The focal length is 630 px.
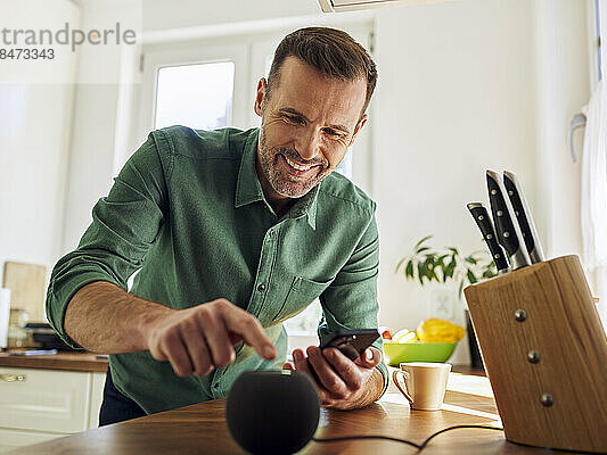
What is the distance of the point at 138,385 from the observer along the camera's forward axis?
4.27ft

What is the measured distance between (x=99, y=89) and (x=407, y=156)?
164cm

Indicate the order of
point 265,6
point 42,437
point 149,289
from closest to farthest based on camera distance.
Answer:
point 149,289
point 42,437
point 265,6

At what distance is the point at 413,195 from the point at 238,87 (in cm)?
107

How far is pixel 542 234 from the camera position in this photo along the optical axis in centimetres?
245

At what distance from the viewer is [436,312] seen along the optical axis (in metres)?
2.56

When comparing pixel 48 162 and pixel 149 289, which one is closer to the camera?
pixel 149 289

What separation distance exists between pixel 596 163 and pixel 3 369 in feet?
7.53

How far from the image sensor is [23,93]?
304 cm

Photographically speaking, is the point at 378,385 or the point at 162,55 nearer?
the point at 378,385

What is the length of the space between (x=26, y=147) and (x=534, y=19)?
239cm

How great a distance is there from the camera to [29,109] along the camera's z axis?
120 inches

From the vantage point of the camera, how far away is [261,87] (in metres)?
1.27

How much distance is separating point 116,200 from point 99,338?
1.03 feet

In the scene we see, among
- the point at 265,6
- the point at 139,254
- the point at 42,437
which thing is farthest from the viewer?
the point at 265,6

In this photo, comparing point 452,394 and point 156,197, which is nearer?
point 156,197

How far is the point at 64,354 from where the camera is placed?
106 inches

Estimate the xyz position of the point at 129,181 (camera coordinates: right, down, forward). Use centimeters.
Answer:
(-30, -8, 108)

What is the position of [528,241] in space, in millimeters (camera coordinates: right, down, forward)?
(279, 18, 775)

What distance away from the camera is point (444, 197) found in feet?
8.70

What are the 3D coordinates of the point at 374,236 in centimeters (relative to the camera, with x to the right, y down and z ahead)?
(16, 2, 138)

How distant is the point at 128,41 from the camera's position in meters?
3.28

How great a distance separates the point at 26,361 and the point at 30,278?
695mm
